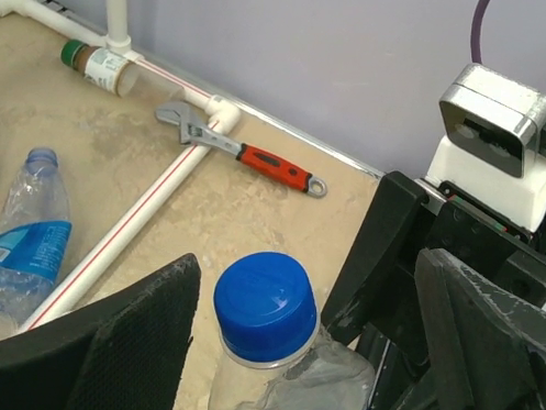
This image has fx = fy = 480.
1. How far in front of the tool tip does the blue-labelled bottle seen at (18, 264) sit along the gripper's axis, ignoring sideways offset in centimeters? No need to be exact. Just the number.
16
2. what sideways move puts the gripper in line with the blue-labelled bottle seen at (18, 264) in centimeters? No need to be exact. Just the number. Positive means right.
-31
